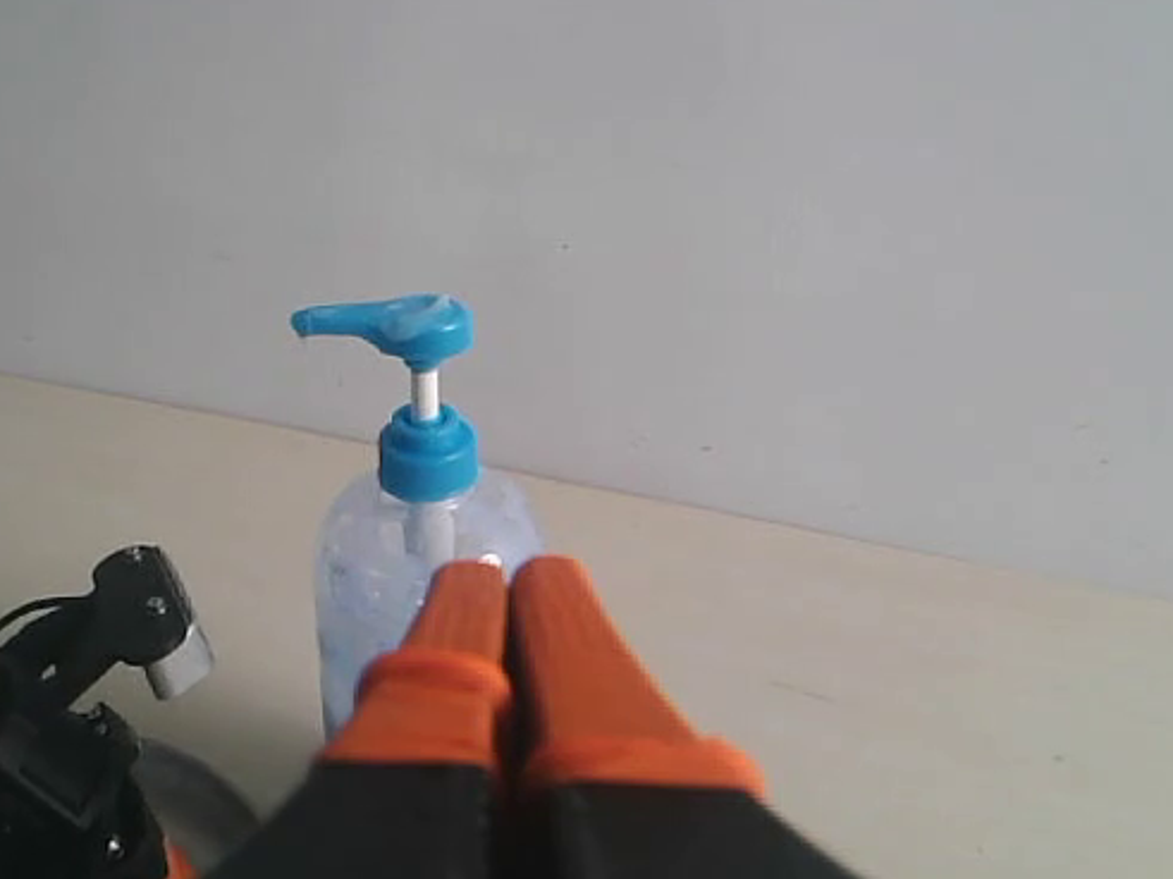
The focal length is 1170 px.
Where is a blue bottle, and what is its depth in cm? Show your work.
Position in the image: (431, 509)
Opposite edges: (324, 518), (527, 502)
Apparent size = √((527 - 324)² + (518 - 502)²) = 204 px
Real size ≈ 7.6 cm
Distance from the camera = focal length × real size / apparent size = 1170 × 7.6 / 204 = 43.6 cm
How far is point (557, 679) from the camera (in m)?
0.09
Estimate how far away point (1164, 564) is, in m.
0.66
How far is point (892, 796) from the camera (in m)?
0.55
